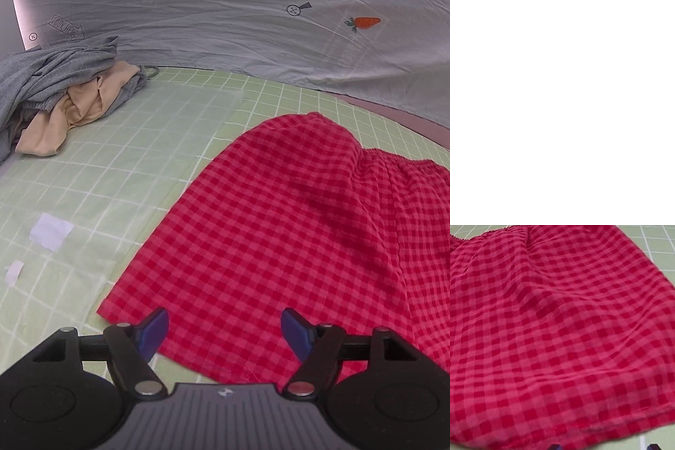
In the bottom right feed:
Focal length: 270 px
Q: how far away is the point at column 650, row 323 from the camera in this shot
No need to be exact.
A: 9 inches
Q: The point at column 658, row 247 — depth? No need to be exact.
A: 14 inches
Q: Tell me how far it is between the point at column 648, row 283 and the point at column 658, row 247. No need to be exact.
A: 5 inches
